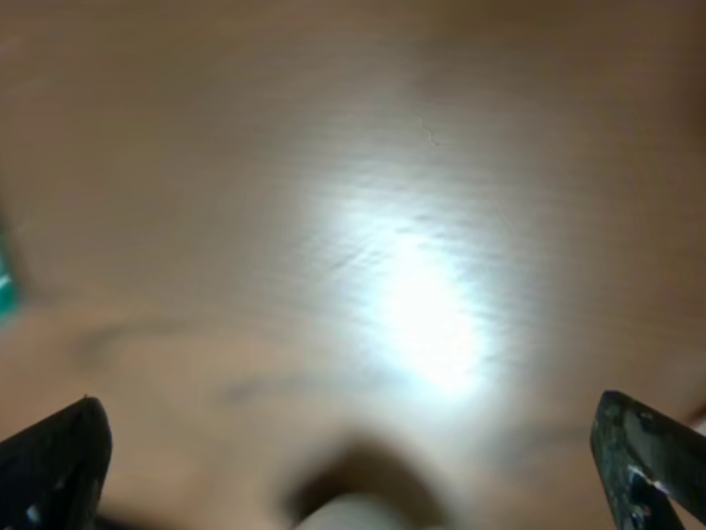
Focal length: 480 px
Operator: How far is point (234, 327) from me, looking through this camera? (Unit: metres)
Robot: 0.230 m
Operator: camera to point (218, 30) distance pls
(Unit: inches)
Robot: 6.5 in
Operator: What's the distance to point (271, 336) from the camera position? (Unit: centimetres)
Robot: 22.5 cm
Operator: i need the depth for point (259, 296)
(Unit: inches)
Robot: 8.5 in
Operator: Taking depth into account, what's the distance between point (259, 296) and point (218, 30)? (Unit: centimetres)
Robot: 10.9 cm
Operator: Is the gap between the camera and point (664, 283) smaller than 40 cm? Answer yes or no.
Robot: yes
